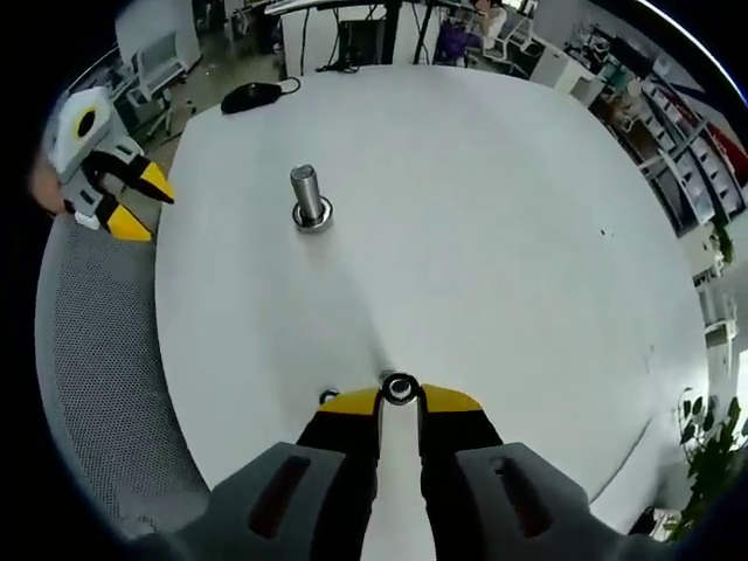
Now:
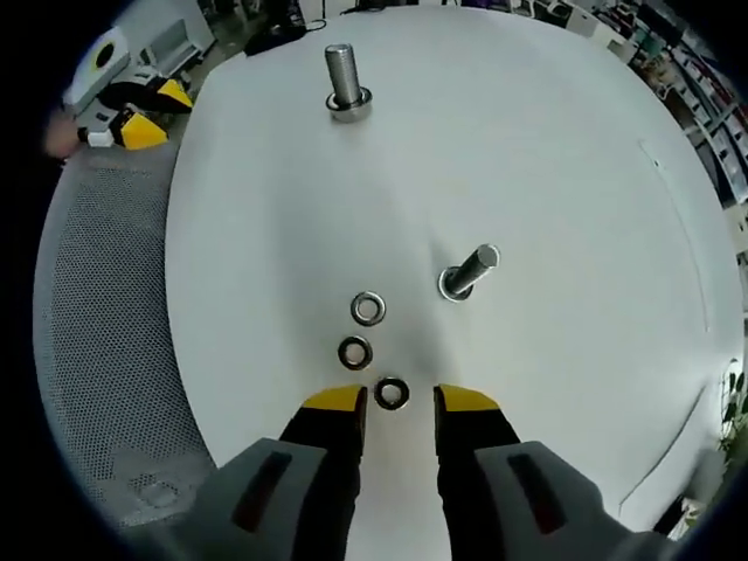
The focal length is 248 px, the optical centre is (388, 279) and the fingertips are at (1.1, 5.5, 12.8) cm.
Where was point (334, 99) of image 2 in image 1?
[300, 212]
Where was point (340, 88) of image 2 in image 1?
[305, 205]
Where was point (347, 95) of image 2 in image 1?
[311, 212]
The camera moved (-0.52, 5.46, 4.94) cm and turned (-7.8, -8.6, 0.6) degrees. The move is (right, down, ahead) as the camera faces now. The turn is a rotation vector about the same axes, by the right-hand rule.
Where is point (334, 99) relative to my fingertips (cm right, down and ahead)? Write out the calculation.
In image 1: (300, 212)
Lens distortion: too large to triangulate
Depth by eye ≈ 15.2 cm
Right of the camera ≈ -4.2 cm
Down from the camera ≈ -14.0 cm
From the fingertips = (right, down, depth) − fingertips = (-4.2, -14.0, 15.2) − (1.1, 5.5, 12.8) = (-5.3, -19.5, 2.4) cm
Between the fingers? no
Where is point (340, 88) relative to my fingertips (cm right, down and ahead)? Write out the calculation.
In image 1: (305, 205)
Lens distortion: too large to triangulate
Depth by eye ≈ 13.8 cm
Right of the camera ≈ -3.5 cm
Down from the camera ≈ -14.0 cm
From the fingertips = (right, down, depth) − fingertips = (-3.5, -14.0, 13.8) − (1.1, 5.5, 12.8) = (-4.6, -19.5, 1.0) cm
Between the fingers? no
